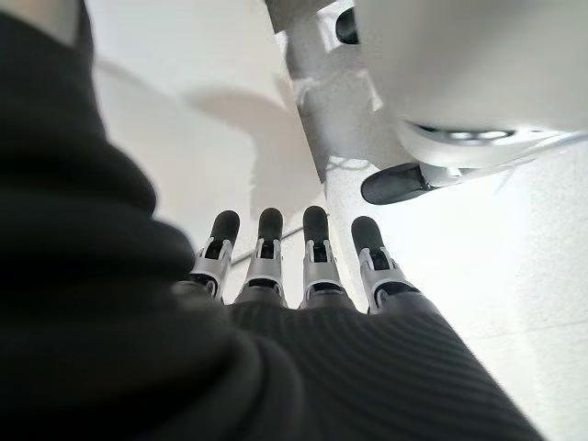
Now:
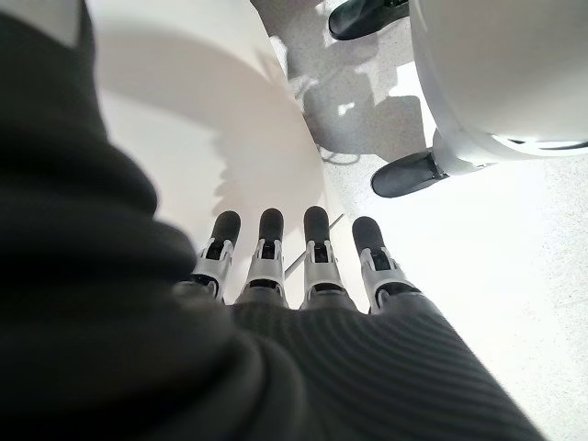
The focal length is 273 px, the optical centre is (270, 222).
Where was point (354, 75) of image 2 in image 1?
[355, 80]
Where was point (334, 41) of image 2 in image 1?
[340, 44]
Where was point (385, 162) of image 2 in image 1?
[376, 169]
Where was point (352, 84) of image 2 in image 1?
[352, 89]
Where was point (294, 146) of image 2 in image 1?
[284, 141]
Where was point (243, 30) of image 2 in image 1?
[246, 22]
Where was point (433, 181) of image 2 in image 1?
[421, 192]
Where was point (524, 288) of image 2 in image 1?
[499, 308]
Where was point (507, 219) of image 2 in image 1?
[489, 237]
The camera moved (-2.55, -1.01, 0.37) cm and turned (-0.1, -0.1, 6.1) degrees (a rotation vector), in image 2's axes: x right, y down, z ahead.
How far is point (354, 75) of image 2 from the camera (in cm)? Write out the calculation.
Same point in image 1: (355, 80)
Lens distortion: small
Corrected for the turn = (355, 80) rotated by (0.1, 0.1, -6.1) degrees = (340, 71)
Disparity in x = 340 − 354 = -14 px
Pixels from centre = 340 − 270 = 70 px
Depth = (focal length × move right − pixels from centre × move ahead) / disparity = (273 × (-2.55) − 70 × 0.37) / (-14) = (-696.15 − 25.9) / (-14) = -722.05 / (-14) = 51.6 cm
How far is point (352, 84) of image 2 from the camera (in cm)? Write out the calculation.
Same point in image 1: (352, 89)
Lens distortion: small
Corrected for the turn = (352, 89) rotated by (0.1, 0.1, -6.1) degrees = (338, 80)
Disparity in x = 338 − 352 = -14 px
Pixels from centre = 338 − 270 = 68 px
Depth = (focal length × move right − pixels from centre × move ahead) / disparity = (273 × (-2.55) − 68 × 0.37) / (-14) = (-696.15 − 25.16) / (-14) = -721.31 / (-14) = 51.5 cm
